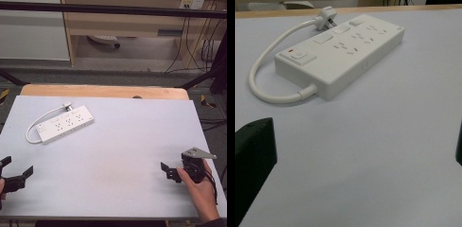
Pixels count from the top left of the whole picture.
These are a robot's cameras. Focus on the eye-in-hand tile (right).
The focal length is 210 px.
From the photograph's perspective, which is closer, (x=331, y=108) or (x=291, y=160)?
(x=291, y=160)

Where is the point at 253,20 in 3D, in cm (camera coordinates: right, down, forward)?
(-17.1, -16.8, 36.5)

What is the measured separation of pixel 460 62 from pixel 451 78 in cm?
6.0

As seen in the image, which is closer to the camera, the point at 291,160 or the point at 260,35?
the point at 291,160

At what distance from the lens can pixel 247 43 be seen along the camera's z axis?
30.6cm

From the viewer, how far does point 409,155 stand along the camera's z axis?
193mm

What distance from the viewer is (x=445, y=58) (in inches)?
13.57

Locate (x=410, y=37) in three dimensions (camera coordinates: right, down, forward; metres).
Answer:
(0.117, -0.144, 0.389)

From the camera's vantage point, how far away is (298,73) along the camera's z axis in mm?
234

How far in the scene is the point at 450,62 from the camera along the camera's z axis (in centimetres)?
33.7

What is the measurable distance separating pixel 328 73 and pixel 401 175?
0.432 feet

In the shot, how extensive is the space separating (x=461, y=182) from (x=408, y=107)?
0.320 feet

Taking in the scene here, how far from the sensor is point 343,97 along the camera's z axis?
0.242 meters

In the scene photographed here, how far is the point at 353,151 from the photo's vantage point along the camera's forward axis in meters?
0.189

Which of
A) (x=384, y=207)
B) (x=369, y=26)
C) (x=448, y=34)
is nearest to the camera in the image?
(x=384, y=207)

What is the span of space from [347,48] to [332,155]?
0.155m

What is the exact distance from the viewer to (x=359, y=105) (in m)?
0.236
